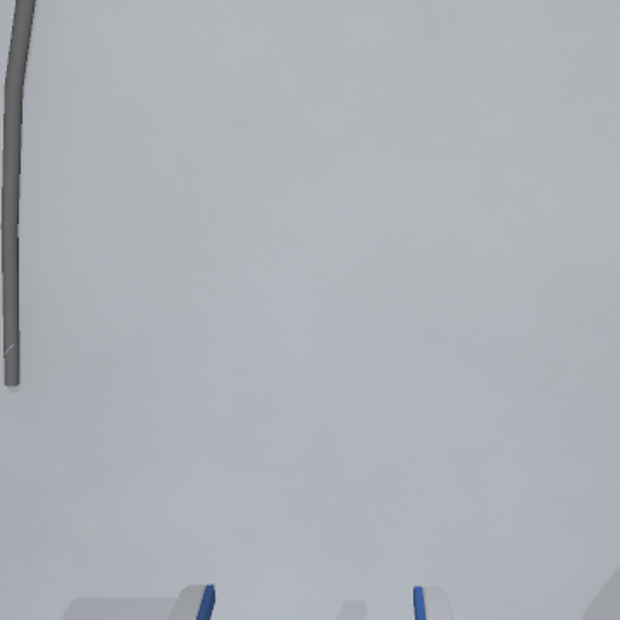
To get the tool pointing straight at the point at x=73, y=438, which way do I go and by how much? (in cm) Format: JSON Count right and up as positive.
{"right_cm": -7.3, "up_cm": 1.6}

Is the point at x=471, y=155 inside 4.8 centimeters of the manipulator's finger tips? Format: JSON
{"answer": false}

Is the point at x=272, y=145 less than 22 centimeters from where the fingers end? Format: JSON
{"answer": true}

What is the depth gap between the gripper fingertips and the point at x=73, y=438, along the approach direction only? (in cm) Format: JSON
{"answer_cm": 4.3}

